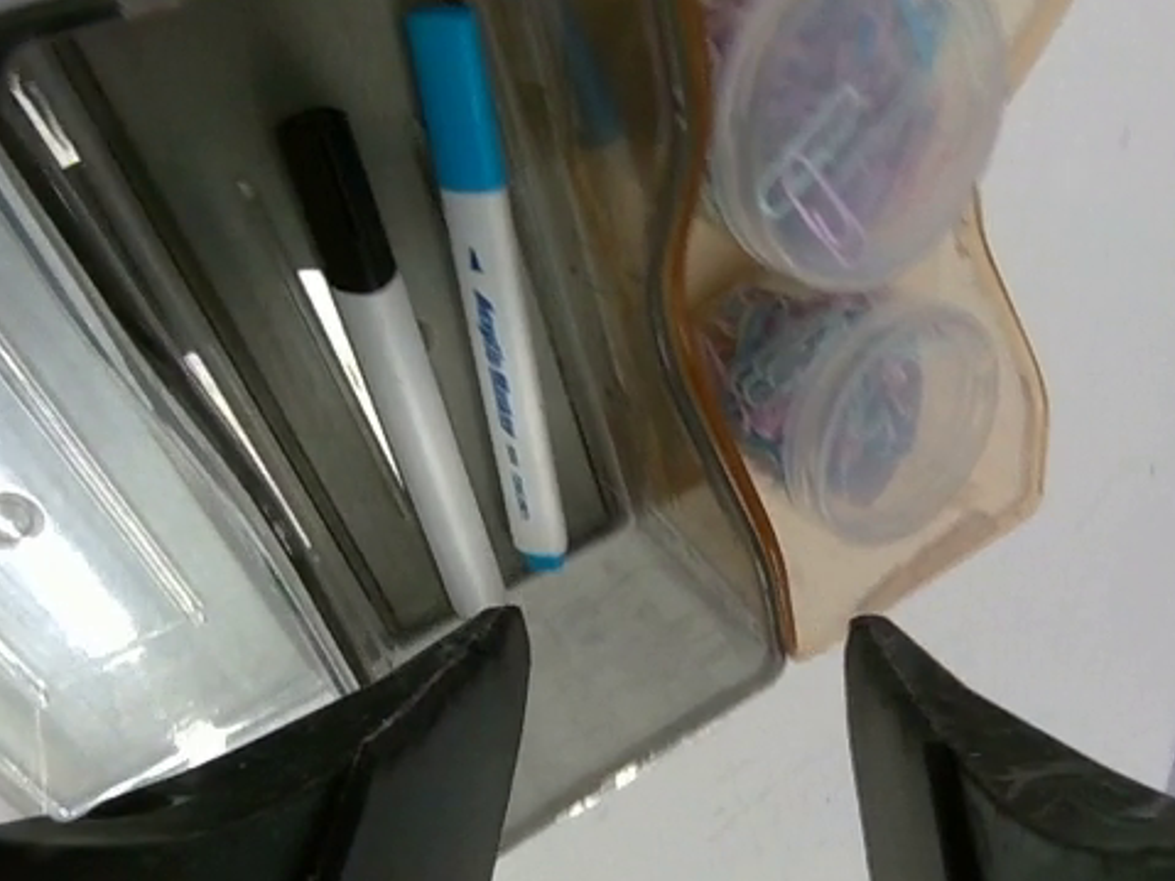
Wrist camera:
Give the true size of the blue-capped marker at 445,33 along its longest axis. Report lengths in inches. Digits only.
5
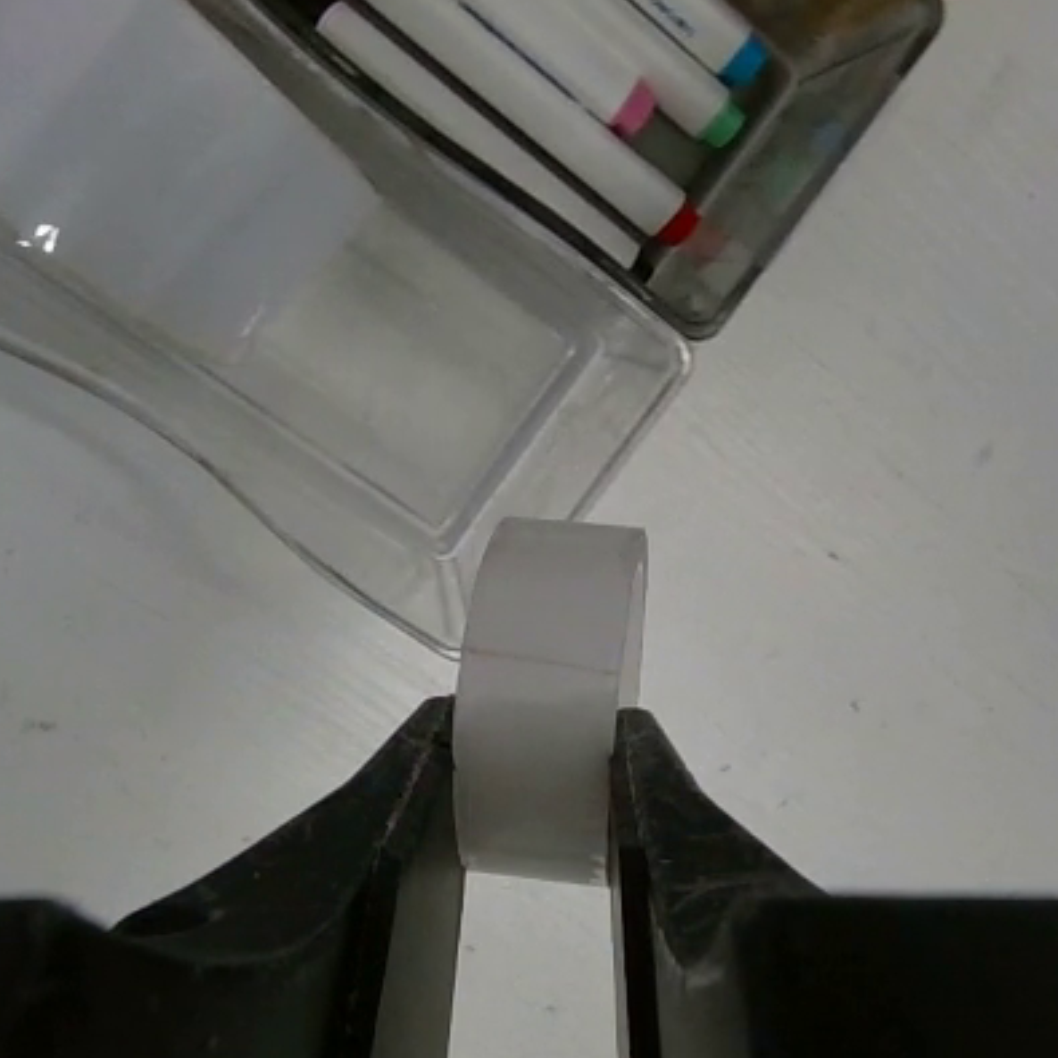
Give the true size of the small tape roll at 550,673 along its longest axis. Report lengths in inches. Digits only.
2
